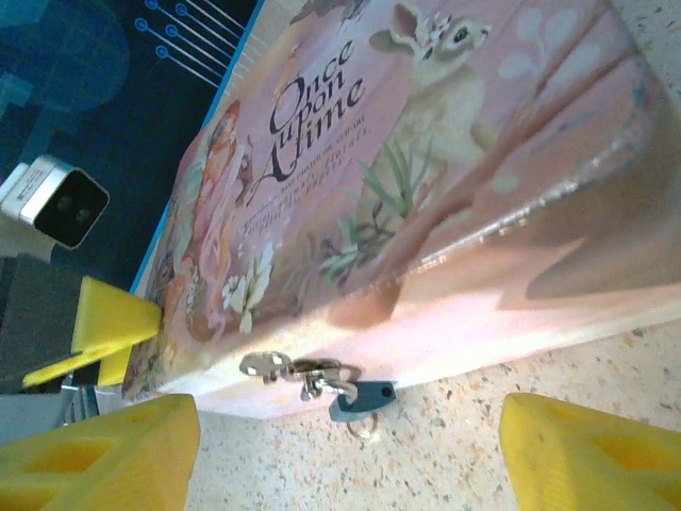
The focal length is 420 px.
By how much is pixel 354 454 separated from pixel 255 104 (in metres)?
0.178

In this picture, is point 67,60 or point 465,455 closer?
point 465,455

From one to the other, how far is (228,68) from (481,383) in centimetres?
69.9

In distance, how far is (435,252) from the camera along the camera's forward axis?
8.9 cm

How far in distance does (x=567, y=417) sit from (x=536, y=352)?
0.241 ft

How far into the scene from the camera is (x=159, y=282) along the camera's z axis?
230 mm

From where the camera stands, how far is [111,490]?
0.203ft

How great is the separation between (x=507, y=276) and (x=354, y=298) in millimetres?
36

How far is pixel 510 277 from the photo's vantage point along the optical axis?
0.095 m

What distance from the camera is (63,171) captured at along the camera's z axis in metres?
0.233

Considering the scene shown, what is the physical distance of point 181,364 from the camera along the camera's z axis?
0.167 m

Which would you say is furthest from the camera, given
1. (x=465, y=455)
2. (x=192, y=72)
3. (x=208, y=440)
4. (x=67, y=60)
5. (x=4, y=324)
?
(x=192, y=72)

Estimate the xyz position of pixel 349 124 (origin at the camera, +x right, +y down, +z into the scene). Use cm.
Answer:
(0.2, -4.4, 13.4)

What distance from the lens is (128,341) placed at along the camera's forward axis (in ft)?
0.640

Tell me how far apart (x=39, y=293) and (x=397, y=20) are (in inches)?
7.31

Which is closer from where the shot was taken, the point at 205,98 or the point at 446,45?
the point at 446,45

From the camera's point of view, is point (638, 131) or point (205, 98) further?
point (205, 98)

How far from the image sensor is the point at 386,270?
0.098 meters

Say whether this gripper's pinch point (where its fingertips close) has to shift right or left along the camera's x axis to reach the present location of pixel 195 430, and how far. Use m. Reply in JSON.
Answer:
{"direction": "left", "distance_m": 0.035}

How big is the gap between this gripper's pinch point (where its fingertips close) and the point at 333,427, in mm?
129

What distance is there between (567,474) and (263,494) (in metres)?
0.210

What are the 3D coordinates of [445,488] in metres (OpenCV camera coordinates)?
(0.039, 0.087, 0.157)

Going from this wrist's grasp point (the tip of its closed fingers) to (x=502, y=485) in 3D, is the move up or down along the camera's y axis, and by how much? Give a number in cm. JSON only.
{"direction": "down", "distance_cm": 4.3}

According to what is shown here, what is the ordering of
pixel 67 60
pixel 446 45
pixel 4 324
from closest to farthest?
pixel 446 45 < pixel 4 324 < pixel 67 60

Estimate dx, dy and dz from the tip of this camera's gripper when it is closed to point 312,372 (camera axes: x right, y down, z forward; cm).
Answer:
(-1.2, 0.5, 5.2)

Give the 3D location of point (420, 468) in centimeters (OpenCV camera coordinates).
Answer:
(3.2, 8.4, 16.7)

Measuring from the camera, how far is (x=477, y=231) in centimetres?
8.3
